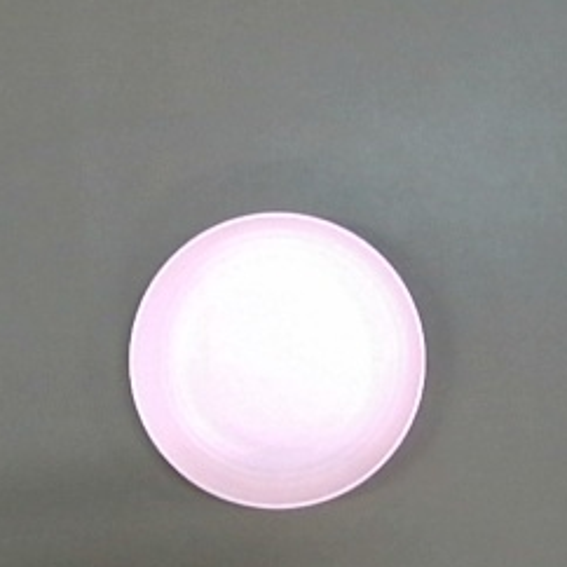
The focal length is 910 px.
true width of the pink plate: 197 millimetres
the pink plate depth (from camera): 623 millimetres
